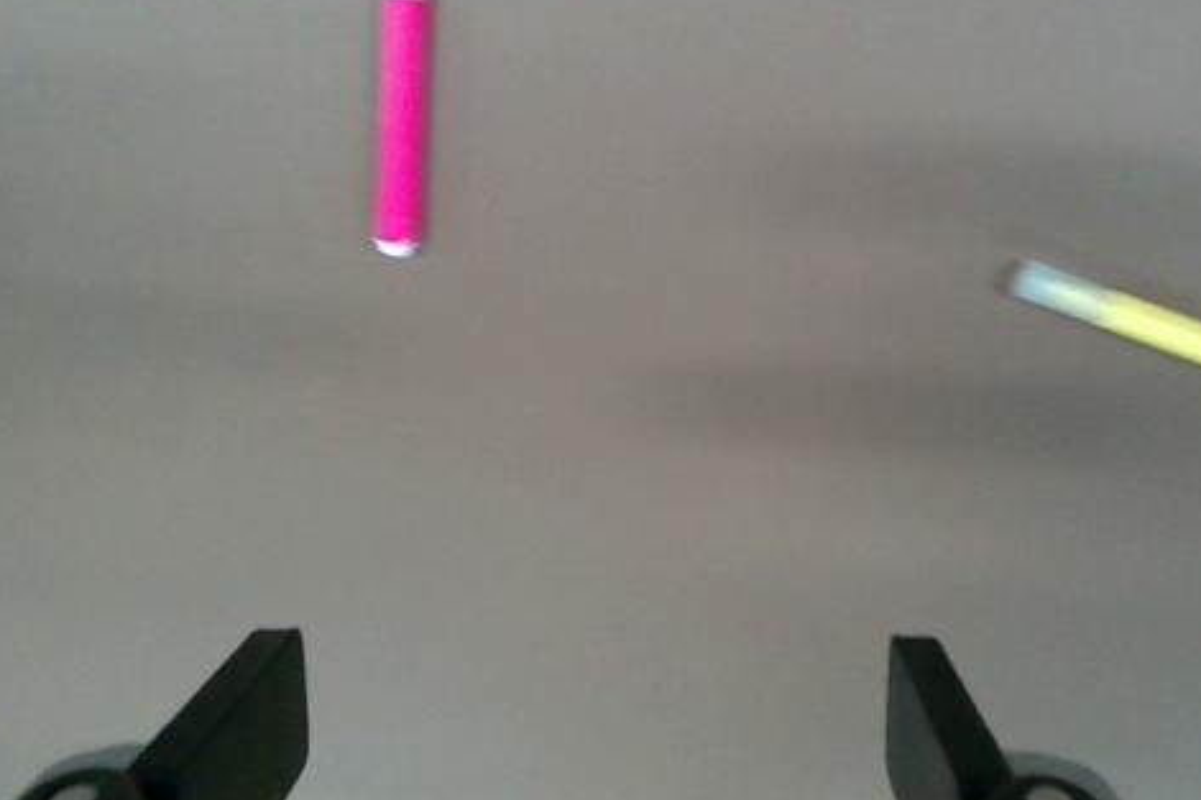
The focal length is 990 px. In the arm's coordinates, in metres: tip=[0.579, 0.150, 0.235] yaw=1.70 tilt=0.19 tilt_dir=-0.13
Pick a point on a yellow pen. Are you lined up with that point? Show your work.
Yellow pen: at (1171, 333)
Spot straight below the gripper: (668, 271)
Error right in the image ≈ 0.196 m
Error up in the image ≈ -0.025 m
Image right, in the arm's axes = (cos(yaw), sin(yaw)) = (cos(1.70), sin(1.70)) = (-0.129, 0.992)
Image up, in the arm's axes = (-sin(yaw), cos(yaw)) = (-0.992, -0.129)
Move = error right × image right + error up × image up = 0.196 × (-0.129, 0.992) + (-0.025) × (-0.992, -0.129) = (0.000, 0.198) m
Target = tip + move = (0.579, 0.150) + (0.000, 0.198) = (0.579, 0.348) m
Distance to move = √(0.000² + 0.198²) = 0.198 m
Lined up (within 0.02 m)? 0.198 ≥ 0.02, so no
